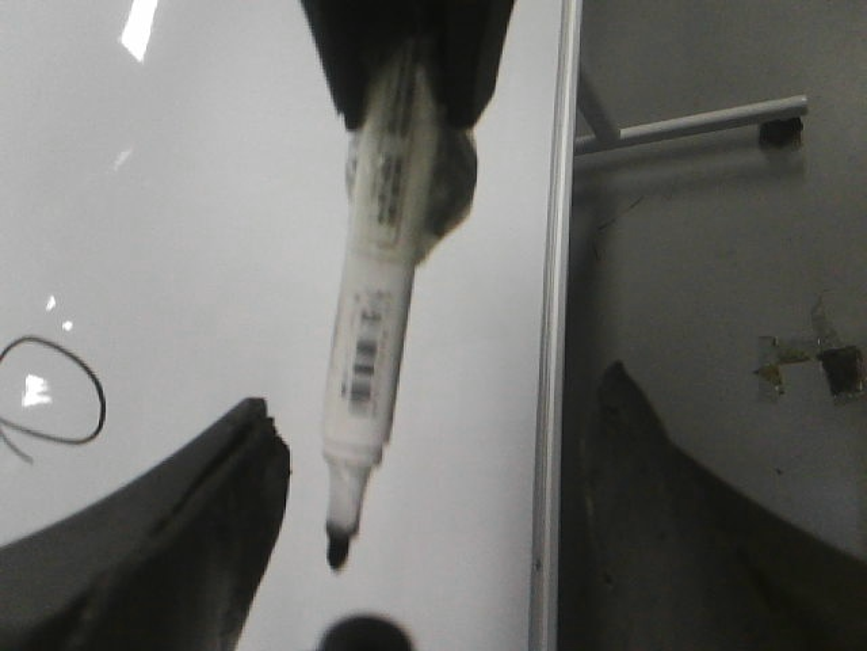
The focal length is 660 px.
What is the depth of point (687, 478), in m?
0.086
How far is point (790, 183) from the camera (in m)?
1.094
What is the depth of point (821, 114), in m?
1.105
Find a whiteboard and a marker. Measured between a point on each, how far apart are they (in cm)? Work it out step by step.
Whiteboard: pixel (172, 193), depth ≈ 33.5 cm
Marker: pixel (398, 136), depth ≈ 12.9 cm
Difference across the image ≈ 12.6 cm
Depth difference = 33.5 − 12.9 = 20.6 cm
Total distance = √(difference across the image² + depth difference²) = √(12.6² + 20.6²) = 24.1 cm
